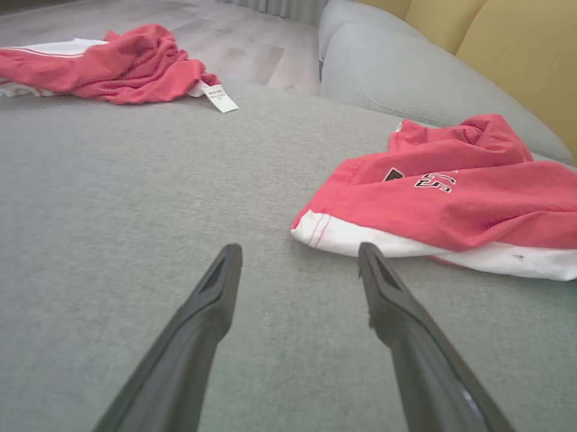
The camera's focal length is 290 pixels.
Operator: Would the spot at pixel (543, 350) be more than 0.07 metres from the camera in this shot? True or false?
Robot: true
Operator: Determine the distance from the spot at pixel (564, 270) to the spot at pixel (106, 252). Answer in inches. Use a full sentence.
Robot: Going straight from the spot at pixel (564, 270) to the spot at pixel (106, 252) covers 12.1 inches.
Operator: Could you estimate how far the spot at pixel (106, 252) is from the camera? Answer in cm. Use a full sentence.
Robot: The spot at pixel (106, 252) appears at a camera distance of 17.2 centimetres.
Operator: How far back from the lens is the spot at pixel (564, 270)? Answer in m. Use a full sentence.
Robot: In this image, the depth of the spot at pixel (564, 270) is roughly 0.197 metres.
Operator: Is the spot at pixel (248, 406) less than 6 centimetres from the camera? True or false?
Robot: false
